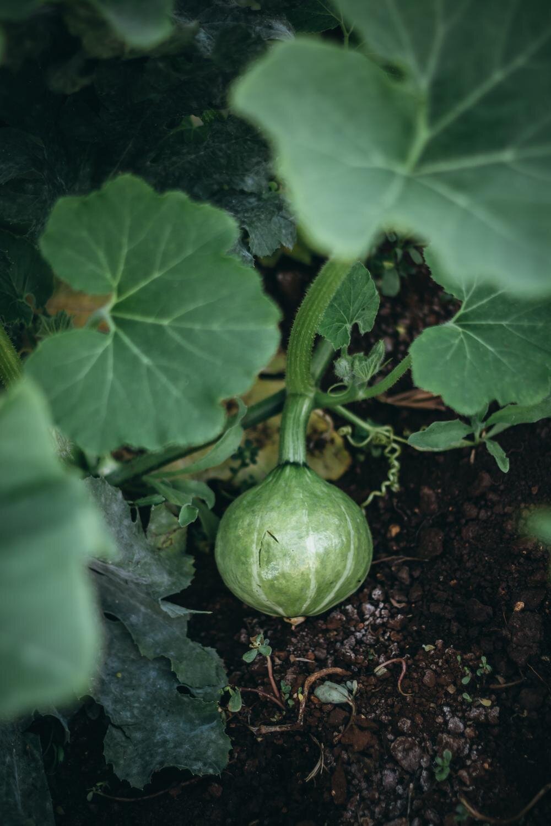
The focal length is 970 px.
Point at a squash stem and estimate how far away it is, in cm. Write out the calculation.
Location: (304, 362)
Endpoints: (284, 462), (327, 261)
Size in pixels = √((327 − 284)² + (462 − 261)²) = 206 px
True size ≈ 15.3 cm
Distance from the camera = focal length × true size / size in pixels = 970 × 15.3 / 206 = 72.0 cm
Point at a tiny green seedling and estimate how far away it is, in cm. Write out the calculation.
Location: (266, 652)
Endpoints: (254, 637), (280, 703)
Size in pixels = √((280 − 254)² + (703 − 637)²) = 71 px
True size ≈ 5.3 cm
Distance from the camera = focal length × true size / size in pixels = 970 × 5.3 / 71 = 72.4 cm
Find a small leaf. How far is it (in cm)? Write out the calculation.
Location: (217, 449)
Endpoints: (153, 477), (246, 411)
Size in pixels = √((246 − 153)² + (477 − 411)²) = 114 px
True size ≈ 8.4 cm
Distance from the camera = focal length × true size / size in pixels = 970 × 8.4 / 114 = 71.5 cm
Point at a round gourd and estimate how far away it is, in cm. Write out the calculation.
Location: (293, 543)
Endpoints: (216, 555), (369, 533)
Size in pixels = √((369 − 216)² + (555 − 533)²) = 155 px
True size ≈ 11.1 cm
Distance from the camera = focal length × true size / size in pixels = 970 × 11.1 / 155 = 69.5 cm
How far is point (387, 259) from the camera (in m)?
0.891
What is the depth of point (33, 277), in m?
0.754
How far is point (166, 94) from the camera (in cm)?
68.2
